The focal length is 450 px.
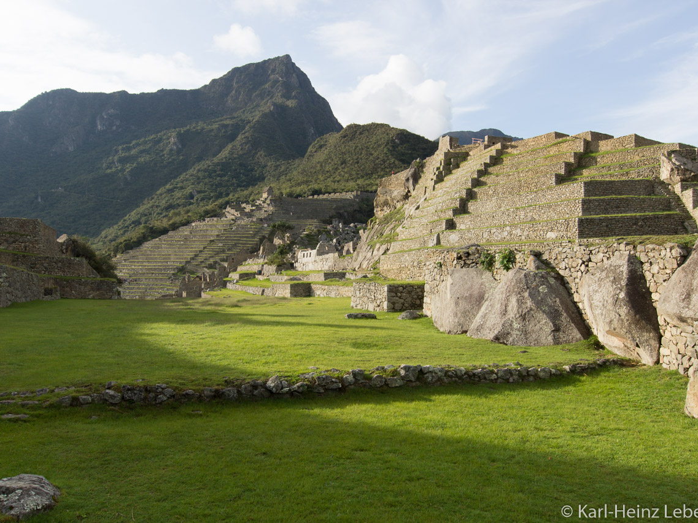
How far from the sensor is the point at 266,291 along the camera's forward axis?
30692mm

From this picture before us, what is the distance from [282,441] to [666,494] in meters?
3.92

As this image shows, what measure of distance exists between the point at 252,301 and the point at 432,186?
2751 centimetres

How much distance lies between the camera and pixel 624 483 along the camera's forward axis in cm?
444

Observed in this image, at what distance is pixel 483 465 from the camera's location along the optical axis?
4.78m

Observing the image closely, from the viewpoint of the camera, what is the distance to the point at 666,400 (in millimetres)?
6731

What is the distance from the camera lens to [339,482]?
4435 mm

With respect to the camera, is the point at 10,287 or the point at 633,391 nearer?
the point at 633,391

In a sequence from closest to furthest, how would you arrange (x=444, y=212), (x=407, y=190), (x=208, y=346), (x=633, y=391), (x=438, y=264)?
(x=633, y=391), (x=208, y=346), (x=438, y=264), (x=444, y=212), (x=407, y=190)

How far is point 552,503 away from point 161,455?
3.97 m

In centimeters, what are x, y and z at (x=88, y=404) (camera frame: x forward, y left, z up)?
(616, 353, -194)

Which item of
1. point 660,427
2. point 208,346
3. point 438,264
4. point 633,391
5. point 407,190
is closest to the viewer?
point 660,427

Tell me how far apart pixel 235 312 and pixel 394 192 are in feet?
152

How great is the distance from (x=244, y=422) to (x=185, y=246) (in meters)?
71.6

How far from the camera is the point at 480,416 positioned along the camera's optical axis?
247 inches

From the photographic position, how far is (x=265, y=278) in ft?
138

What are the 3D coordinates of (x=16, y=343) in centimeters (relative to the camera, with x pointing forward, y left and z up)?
(901, 658, -163)

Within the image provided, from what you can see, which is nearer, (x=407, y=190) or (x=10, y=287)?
(x=10, y=287)

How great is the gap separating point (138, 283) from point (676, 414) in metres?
55.7

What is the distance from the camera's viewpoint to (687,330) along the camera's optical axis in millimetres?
7268

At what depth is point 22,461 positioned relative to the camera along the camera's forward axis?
4.67m

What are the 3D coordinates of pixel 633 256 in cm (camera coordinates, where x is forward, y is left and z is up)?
(902, -571, 10)

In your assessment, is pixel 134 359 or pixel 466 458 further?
pixel 134 359
